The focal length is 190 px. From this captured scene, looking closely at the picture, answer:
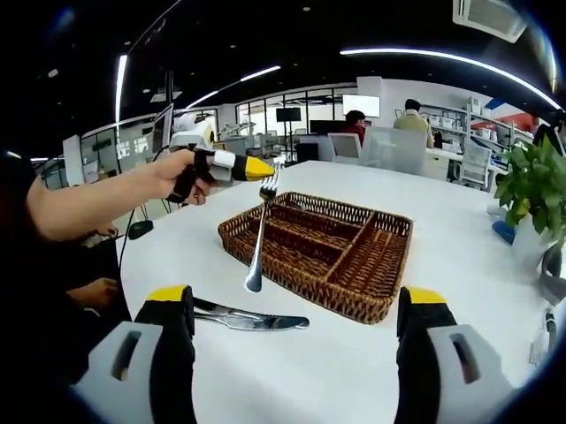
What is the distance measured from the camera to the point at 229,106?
17.934 feet

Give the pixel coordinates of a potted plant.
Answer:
[535,190]

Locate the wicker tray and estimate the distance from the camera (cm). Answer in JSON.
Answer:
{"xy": [358, 305], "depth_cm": 20.1}

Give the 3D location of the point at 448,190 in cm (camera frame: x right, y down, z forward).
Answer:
(74.7, -7.2, 66.5)

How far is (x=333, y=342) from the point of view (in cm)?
18.4

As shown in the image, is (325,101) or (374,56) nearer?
(374,56)

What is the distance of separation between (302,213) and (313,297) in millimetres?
220

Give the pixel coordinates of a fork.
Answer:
(259, 234)

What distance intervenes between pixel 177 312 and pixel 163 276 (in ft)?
1.021

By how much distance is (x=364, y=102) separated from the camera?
256.6 cm

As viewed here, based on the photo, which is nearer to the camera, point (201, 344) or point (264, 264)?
point (201, 344)

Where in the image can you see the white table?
(292,371)

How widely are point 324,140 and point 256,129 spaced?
8.799 ft

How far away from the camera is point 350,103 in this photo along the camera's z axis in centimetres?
261.9

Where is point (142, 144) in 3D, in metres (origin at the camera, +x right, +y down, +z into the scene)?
(-4.311, -1.749, 3.842)

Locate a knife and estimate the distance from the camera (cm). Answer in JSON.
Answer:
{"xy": [248, 318], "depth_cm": 22.2}

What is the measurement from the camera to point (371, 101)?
2.535 meters

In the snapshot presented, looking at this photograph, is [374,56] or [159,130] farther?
[374,56]

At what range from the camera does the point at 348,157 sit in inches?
75.20

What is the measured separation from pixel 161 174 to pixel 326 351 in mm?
333

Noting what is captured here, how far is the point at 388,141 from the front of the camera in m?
1.051

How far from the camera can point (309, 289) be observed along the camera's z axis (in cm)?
24.7
